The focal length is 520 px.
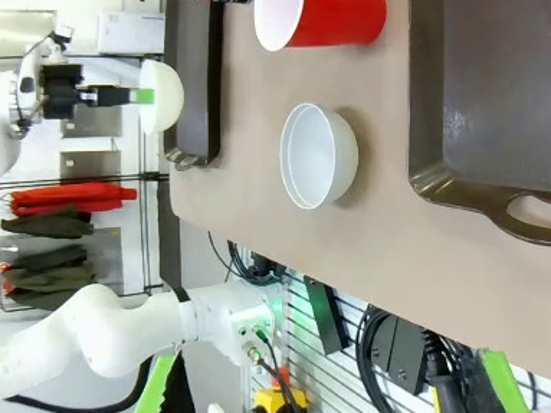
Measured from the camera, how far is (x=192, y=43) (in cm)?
96.5

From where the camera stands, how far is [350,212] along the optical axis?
22.24 inches

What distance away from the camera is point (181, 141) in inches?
41.18

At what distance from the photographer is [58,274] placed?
3.910m

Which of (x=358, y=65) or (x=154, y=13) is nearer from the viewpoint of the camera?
(x=358, y=65)

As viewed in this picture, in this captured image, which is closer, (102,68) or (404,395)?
(404,395)

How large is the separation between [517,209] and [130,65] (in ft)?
12.422

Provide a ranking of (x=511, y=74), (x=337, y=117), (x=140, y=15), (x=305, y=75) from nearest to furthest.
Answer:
(x=511, y=74), (x=337, y=117), (x=305, y=75), (x=140, y=15)

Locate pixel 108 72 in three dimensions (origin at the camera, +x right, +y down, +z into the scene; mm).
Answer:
(-1247, -986, 3667)

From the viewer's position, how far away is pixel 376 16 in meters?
0.485

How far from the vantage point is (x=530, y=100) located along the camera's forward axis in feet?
1.133

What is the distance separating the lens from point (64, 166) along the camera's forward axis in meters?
3.770

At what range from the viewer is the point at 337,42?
49.4 centimetres

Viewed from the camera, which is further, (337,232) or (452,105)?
(337,232)

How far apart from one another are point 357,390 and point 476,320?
468 mm

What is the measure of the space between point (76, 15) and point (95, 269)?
1.989 m

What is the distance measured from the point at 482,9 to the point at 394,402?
0.584m

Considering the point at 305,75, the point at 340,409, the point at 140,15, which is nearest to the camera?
the point at 305,75

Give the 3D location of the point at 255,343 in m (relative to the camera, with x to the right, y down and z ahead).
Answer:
(-0.043, 0.276, 1.034)

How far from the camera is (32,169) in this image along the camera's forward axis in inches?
143.65

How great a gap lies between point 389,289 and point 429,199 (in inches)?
5.30

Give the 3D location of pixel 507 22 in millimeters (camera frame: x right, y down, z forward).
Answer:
(174, -142, 355)

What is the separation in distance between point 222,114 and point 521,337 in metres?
0.636
